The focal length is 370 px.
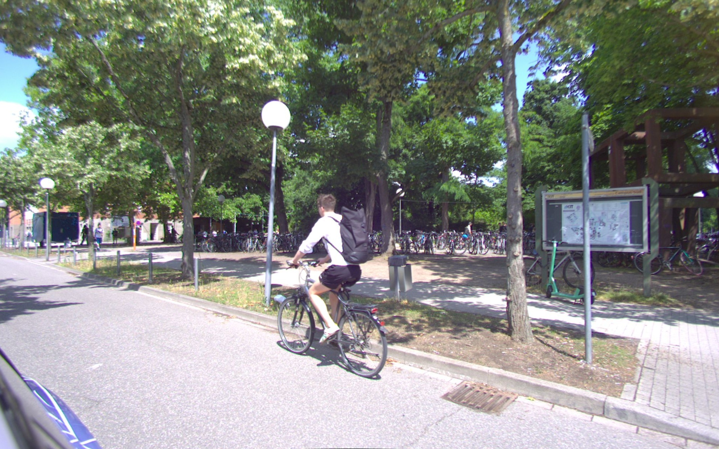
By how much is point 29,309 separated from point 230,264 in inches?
353

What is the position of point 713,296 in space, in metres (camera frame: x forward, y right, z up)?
(7.20, 6.93, -1.37)

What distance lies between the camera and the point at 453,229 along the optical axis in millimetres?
38847

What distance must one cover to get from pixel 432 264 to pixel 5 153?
111 feet

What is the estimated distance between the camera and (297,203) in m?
37.0

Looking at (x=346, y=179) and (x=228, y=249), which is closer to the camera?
(x=346, y=179)

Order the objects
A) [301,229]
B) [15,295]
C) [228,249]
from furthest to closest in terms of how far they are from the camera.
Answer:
[301,229] > [228,249] > [15,295]

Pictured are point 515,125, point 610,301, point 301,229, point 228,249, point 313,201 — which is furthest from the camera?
point 301,229

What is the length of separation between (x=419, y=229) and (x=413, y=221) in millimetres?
2084

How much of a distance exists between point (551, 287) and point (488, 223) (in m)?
33.5

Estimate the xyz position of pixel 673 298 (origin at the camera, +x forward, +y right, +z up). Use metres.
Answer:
(6.85, 5.85, -1.34)

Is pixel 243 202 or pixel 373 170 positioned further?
pixel 243 202

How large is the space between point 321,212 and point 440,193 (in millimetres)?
13476

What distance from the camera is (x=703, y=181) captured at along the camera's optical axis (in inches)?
423

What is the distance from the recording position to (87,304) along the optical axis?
8.03 m

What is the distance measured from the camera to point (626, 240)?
24.0 feet

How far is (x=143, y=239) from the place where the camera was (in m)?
52.1

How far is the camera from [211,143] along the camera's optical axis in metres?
12.5

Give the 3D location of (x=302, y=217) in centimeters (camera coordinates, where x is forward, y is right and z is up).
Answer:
(3526, -490, 51)

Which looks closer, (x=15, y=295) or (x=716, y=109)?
(x=15, y=295)

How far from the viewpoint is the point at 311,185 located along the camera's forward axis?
3554 cm

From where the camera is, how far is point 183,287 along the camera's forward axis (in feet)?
31.5

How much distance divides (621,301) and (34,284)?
15.5m
